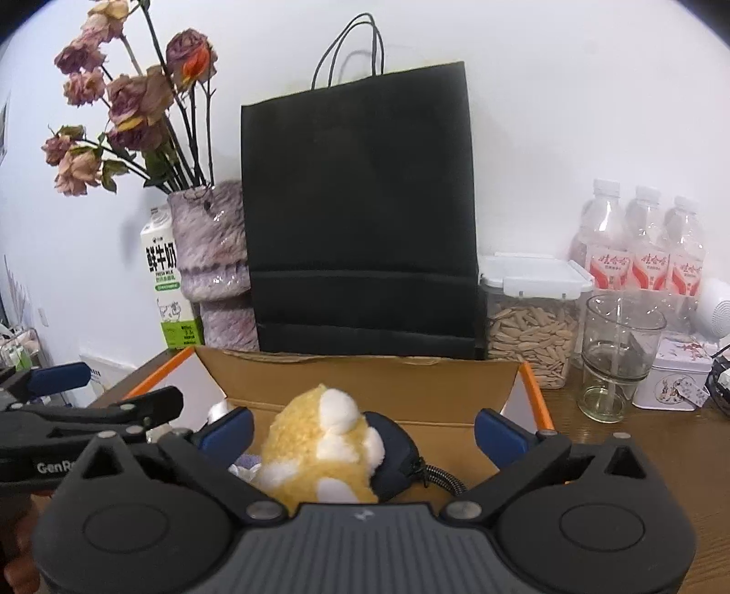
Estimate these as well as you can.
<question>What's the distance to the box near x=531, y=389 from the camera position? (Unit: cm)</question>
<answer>22.5 cm</answer>
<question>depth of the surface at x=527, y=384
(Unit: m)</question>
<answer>0.236 m</answer>
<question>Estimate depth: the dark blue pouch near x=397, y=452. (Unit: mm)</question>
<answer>189 mm</answer>
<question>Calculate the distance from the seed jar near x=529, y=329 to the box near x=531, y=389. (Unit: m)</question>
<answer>0.105 m</answer>
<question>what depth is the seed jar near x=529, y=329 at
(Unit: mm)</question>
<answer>311 mm</answer>
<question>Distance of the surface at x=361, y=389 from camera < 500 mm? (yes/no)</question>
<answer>Yes</answer>
